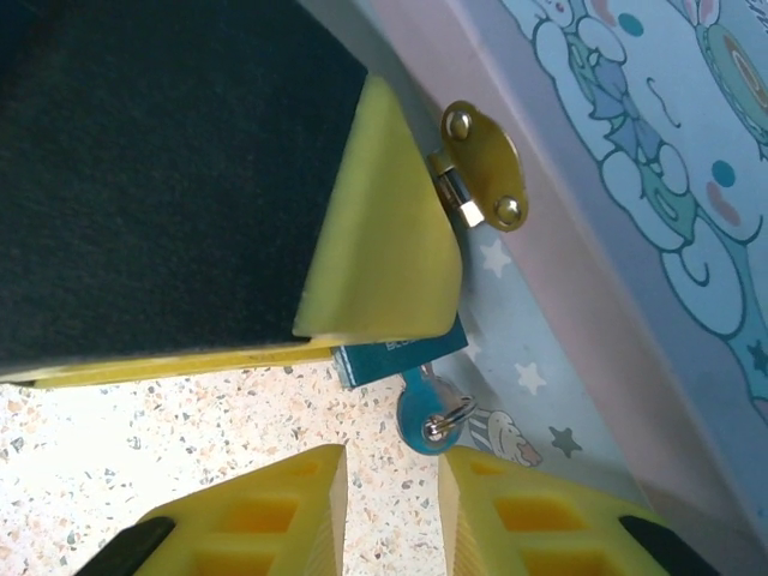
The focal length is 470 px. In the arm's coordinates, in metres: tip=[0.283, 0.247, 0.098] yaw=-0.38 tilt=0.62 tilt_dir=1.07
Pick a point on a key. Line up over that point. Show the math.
Key: pixel (429, 423)
Going straight down, the gripper lands at: (373, 419)
Offset right in the image: about 0.006 m
Offset up in the image: about 0.009 m
Image right, in the arm's axes = (cos(yaw), sin(yaw)) = (cos(-0.38), sin(-0.38)) = (0.929, -0.371)
Image up, in the arm's axes = (-sin(yaw), cos(yaw)) = (0.371, 0.929)
Move = offset right * image right + offset up * image up = 0.006 * (0.929, -0.371) + 0.009 * (0.371, 0.929) = (0.009, 0.006) m
New position = tip + move = (0.283, 0.247) + (0.009, 0.006) = (0.292, 0.253) m
Distance to move = sqrt(0.009^2 + 0.006^2) = 0.011 m
Lined up before the move (within 0.02 m)? 0.011 < 0.02, so yes
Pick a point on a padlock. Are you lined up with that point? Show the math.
Padlock: pixel (399, 355)
Going straight down, the gripper lands at: (373, 419)
Offset right in the image: about 0.000 m
Offset up in the image: about 0.022 m
Image right, in the arm's axes = (cos(yaw), sin(yaw)) = (cos(-0.38), sin(-0.38)) = (0.929, -0.371)
Image up, in the arm's axes = (-sin(yaw), cos(yaw)) = (0.371, 0.929)
Move = offset right * image right + offset up * image up = 0.000 * (0.929, -0.371) + 0.022 * (0.371, 0.929) = (0.008, 0.020) m
New position = tip + move = (0.283, 0.247) + (0.008, 0.020) = (0.291, 0.267) m
Distance to move = sqrt(0.008^2 + 0.020^2) = 0.022 m
Lined up (within 0.02 m)? 0.022 >= 0.02, so no
